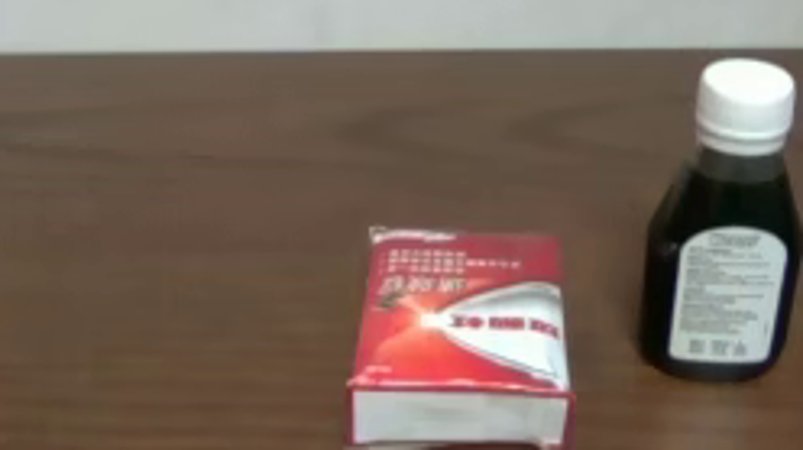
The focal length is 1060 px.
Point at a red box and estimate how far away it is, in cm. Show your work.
Position in the image: (464, 325)
Opposite edges: (361, 341), (565, 341)
Size in the image = 565 - 361 = 204 px
Actual size: about 6.6 cm
Distance from the camera = focal length * actual size / size in the image = 1060 * 6.6 / 204 = 34.3 cm
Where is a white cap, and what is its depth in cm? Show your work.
Position in the image: (743, 85)
Opposite edges: (697, 106), (791, 106)
Size in the image = 791 - 697 = 94 px
Actual size: about 2.9 cm
Distance from the camera = focal length * actual size / size in the image = 1060 * 2.9 / 94 = 32.7 cm
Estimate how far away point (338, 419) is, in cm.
35.0
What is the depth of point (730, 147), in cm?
32.9
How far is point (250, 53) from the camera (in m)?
0.599
